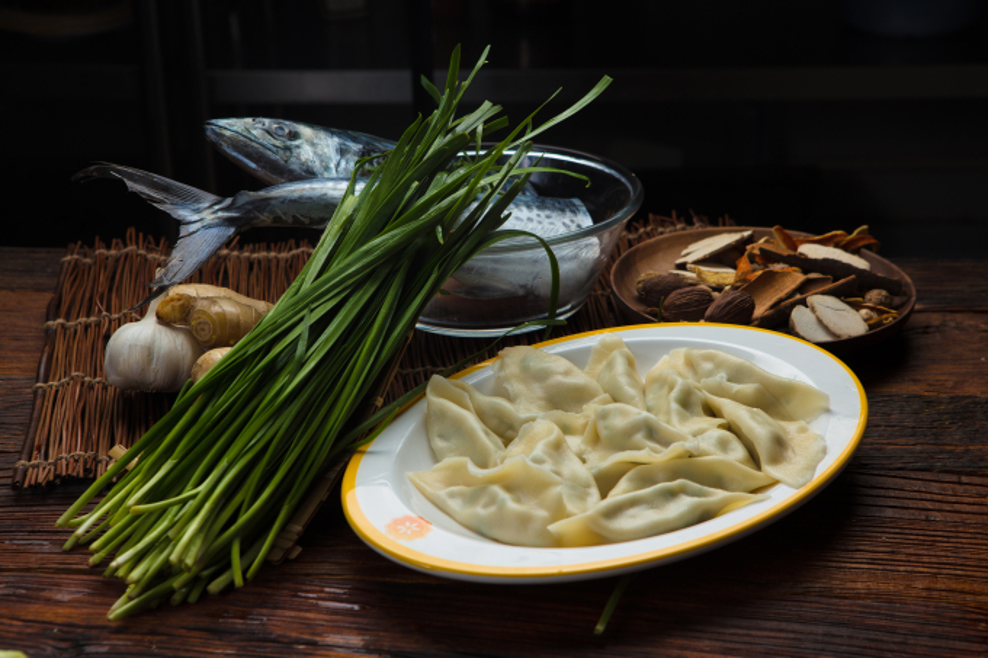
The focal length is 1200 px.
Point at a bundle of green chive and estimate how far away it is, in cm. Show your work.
Location: (307, 366)
Opposite edges: (111, 615), (603, 79)
Size in the image = √((603 − 111)² + (615 − 79)²) = 728 px
True size ≈ 39.2 cm
Depth = focal length × true size / size in the image = 1200 × 39.2 / 728 = 64.6 cm
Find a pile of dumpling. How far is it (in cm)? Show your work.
Location: (615, 445)
Opposite edges: (409, 474), (827, 407)
Size in the image = √((827 − 409)² + (474 − 407)²) = 423 px
True size ≈ 23.2 cm
Depth = focal length × true size / size in the image = 1200 × 23.2 / 423 = 65.8 cm
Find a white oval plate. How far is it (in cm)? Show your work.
Location: (522, 564)
Opposite edges: (356, 529), (862, 394)
Size in the image = √((862 − 356)² + (529 − 394)²) = 524 px
True size ≈ 26.7 cm
Depth = focal length × true size / size in the image = 1200 × 26.7 / 524 = 61.1 cm
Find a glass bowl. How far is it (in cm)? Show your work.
Location: (525, 262)
Opposite edges: (443, 334), (629, 172)
Size in the image = √((629 − 443)² + (334 − 172)²) = 247 px
True size ≈ 16.9 cm
Depth = focal length × true size / size in the image = 1200 × 16.9 / 247 = 82.1 cm
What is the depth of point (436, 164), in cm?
73.2
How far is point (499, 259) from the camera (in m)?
0.78
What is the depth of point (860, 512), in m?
0.66
